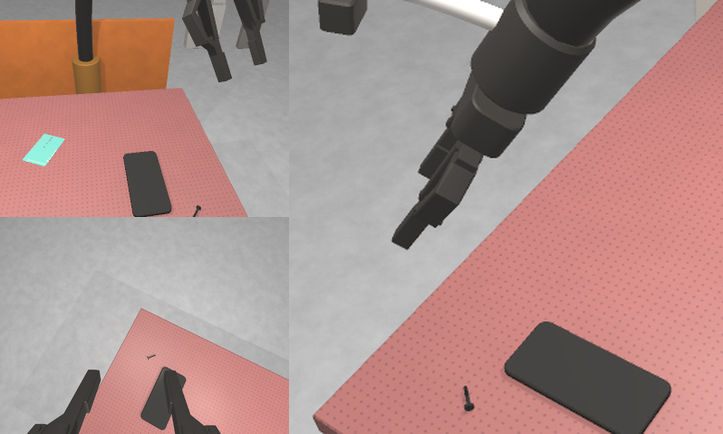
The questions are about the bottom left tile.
> What's the z-distance of the phone at column 158, row 402 from the camera?
approximately 39.1 cm
> Which one is closer up, the bolt at column 150, row 357 or the surface at column 144, row 306?
the bolt at column 150, row 357
> Would you say the surface at column 79, row 307 sits under 200 cm away from the camera? Yes or no?
yes
> nearer the camera? the surface at column 126, row 351 or the surface at column 229, row 269
the surface at column 126, row 351
> the camera and the surface at column 105, row 222 less than 50 cm apart? Yes or no?
no
